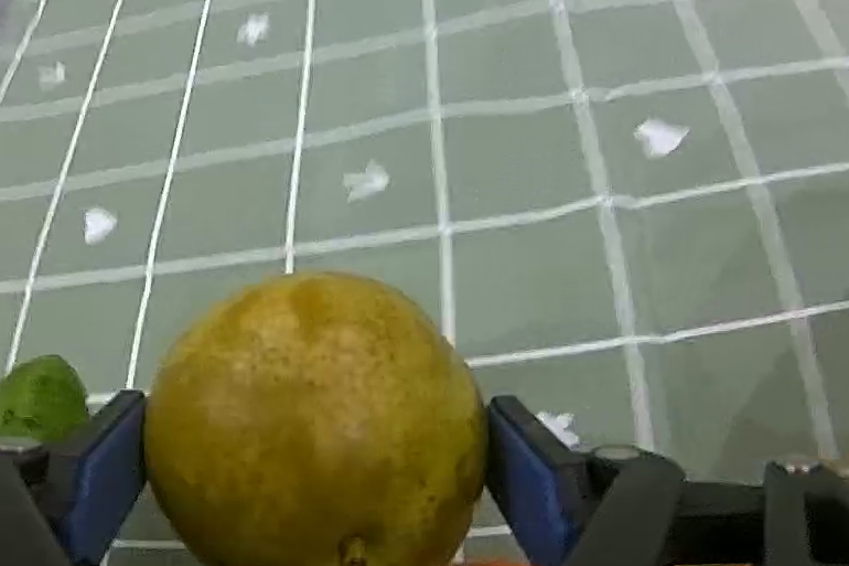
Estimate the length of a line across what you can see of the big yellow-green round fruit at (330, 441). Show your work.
Real span ≈ 5.2 cm
Edges: (143, 441), (486, 441)
Span in the image = 486 − 143 = 343 px
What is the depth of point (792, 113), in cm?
23.9
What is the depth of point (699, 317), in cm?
20.9
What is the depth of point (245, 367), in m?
0.116
